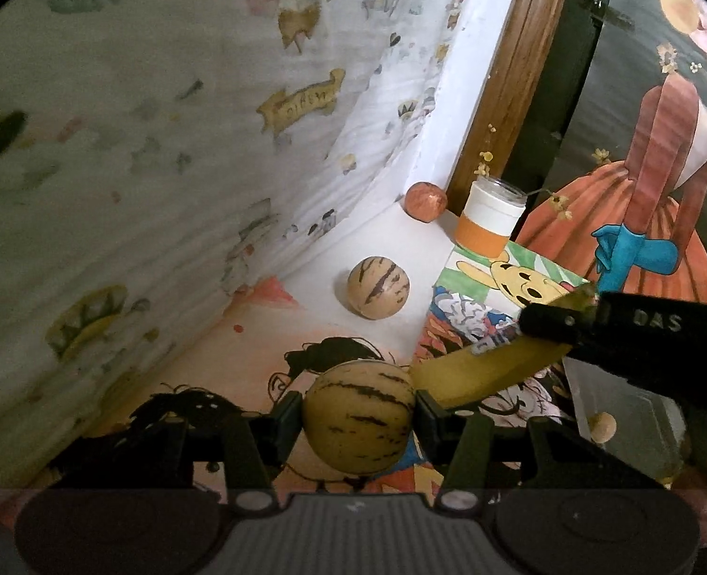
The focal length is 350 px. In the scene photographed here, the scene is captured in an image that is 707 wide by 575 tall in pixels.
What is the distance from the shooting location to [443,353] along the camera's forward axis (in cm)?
28.3

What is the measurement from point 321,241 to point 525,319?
230 millimetres

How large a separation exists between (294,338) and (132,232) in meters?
0.16

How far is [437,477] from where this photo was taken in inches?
7.16

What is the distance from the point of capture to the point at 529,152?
2.168 feet

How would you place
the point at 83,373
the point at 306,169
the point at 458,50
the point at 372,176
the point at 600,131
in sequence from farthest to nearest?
the point at 600,131
the point at 458,50
the point at 372,176
the point at 306,169
the point at 83,373

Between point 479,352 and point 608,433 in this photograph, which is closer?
point 479,352

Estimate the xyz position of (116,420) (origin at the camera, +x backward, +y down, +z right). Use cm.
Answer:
(-14.6, 6.9, -12.8)

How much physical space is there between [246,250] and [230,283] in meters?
0.02

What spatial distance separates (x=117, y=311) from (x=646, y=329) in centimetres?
19.9

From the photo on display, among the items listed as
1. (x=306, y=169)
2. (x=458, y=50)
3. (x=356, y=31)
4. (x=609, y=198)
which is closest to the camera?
(x=356, y=31)

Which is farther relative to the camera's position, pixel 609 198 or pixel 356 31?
pixel 609 198

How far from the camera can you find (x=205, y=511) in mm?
48

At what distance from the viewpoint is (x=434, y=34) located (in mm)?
272

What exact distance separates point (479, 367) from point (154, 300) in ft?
0.55

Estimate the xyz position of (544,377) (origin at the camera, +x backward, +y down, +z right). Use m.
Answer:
(-0.296, 0.084, 0.186)

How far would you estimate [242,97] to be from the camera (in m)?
0.12

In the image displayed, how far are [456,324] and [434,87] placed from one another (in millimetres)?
278

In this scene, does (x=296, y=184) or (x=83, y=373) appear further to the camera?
(x=296, y=184)

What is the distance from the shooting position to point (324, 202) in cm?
27.1

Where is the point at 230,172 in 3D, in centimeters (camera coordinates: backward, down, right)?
(-14.1, -5.1, -5.3)

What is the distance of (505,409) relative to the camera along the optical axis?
24.6cm

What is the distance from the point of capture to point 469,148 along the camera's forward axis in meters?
0.52
